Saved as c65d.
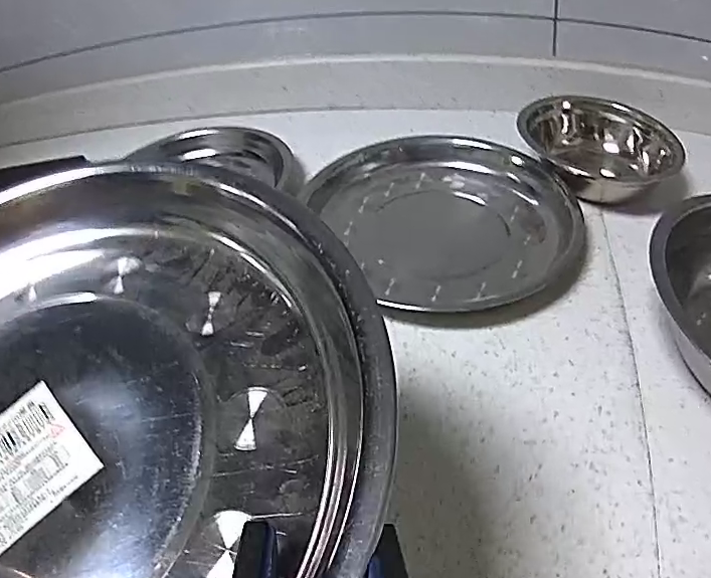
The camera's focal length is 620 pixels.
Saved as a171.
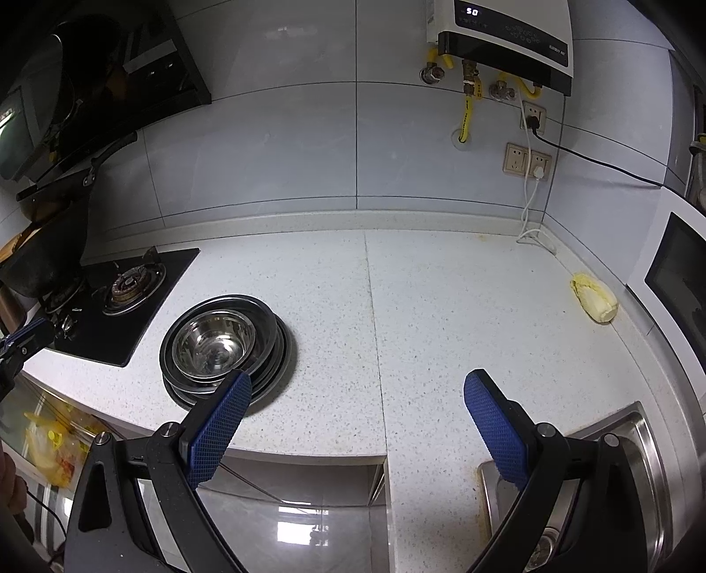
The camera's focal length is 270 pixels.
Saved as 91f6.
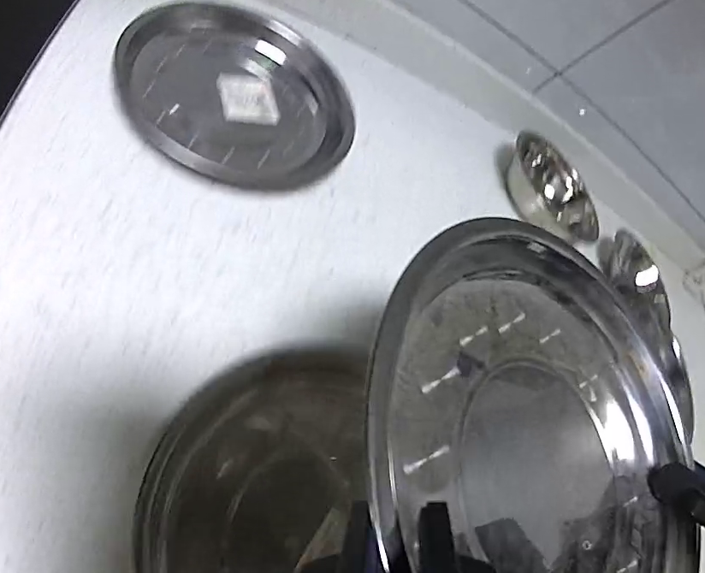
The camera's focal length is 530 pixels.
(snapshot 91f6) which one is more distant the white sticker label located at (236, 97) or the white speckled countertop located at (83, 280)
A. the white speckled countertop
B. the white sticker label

B

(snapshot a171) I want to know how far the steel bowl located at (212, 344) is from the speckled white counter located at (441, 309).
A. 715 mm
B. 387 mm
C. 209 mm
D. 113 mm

B

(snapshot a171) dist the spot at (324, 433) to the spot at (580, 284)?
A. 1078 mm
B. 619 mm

B

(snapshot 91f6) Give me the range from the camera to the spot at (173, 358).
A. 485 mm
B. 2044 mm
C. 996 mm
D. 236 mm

D

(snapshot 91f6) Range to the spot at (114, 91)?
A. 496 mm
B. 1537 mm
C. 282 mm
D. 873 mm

C

